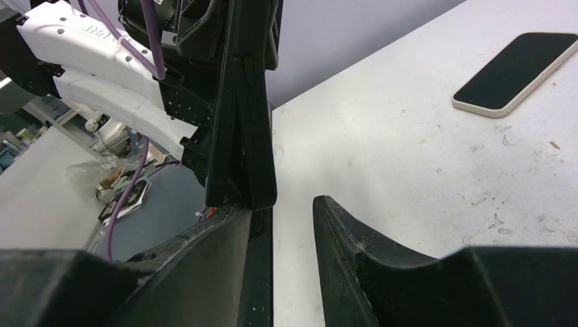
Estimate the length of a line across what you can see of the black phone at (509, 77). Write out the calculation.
Real size ≈ 15.2 cm
Edges: (472, 112), (558, 33)
Apparent size = sqrt((558 - 472)^2 + (112 - 33)^2) = 117 px
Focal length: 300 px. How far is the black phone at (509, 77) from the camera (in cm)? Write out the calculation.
Depth = focal length * real size / apparent size = 300 * 15.2 / 117 = 39.0 cm
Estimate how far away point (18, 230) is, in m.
2.01
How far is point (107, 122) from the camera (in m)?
1.32
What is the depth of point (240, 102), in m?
0.11
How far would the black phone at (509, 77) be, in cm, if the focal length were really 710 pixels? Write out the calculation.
Depth = focal length * real size / apparent size = 710 * 15.2 / 117 = 92.2 cm
